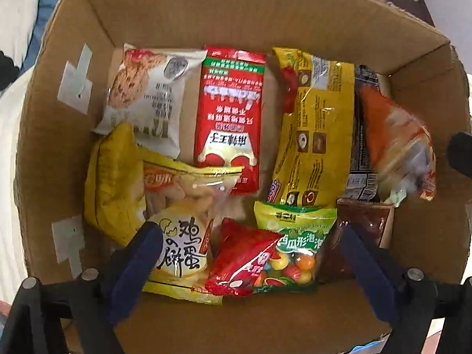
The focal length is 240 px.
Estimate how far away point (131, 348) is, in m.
0.10
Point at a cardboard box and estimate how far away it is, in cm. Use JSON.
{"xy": [252, 8], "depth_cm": 15.8}
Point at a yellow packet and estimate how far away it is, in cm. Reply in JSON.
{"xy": [311, 169], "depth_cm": 19.4}
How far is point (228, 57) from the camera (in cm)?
21.0
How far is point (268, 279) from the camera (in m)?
0.19
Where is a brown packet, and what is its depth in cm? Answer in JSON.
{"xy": [375, 217], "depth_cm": 21.7}
